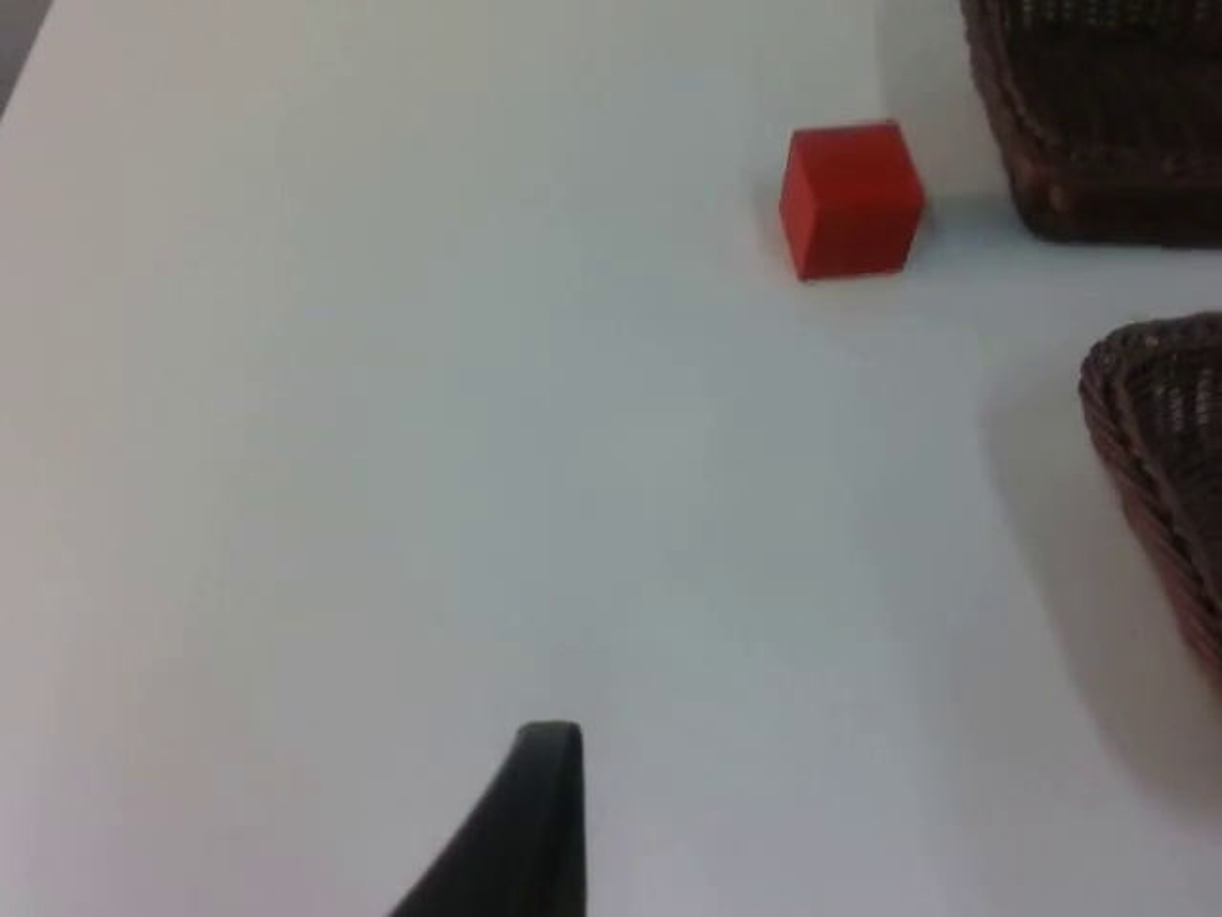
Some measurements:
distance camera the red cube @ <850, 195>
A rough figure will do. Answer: approximately 0.50 metres
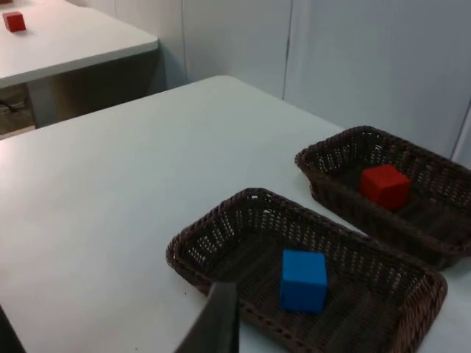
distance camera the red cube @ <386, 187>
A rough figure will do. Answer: approximately 0.65 metres
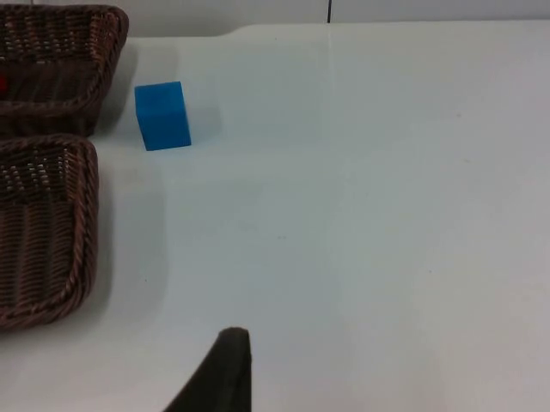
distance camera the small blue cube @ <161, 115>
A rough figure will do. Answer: approximately 0.53 metres
